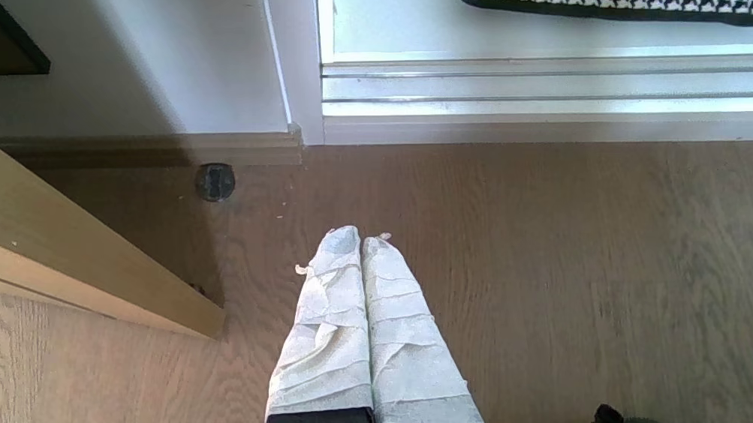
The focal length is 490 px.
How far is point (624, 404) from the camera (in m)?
0.656
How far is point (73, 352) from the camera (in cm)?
70.9
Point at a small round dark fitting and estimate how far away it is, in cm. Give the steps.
Pixel: (216, 181)
Edge pixels: (196, 182), (235, 182)
Span in pixels = 235 − 196 = 39 px
Actual span ≈ 6.1 cm
Distance from the camera = focal length × actual span ÷ span in pixels = 490 × 6.1 ÷ 39 = 76.6 cm
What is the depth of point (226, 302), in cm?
71.7
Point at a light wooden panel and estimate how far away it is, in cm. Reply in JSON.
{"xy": [1, 230], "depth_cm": 24.7}
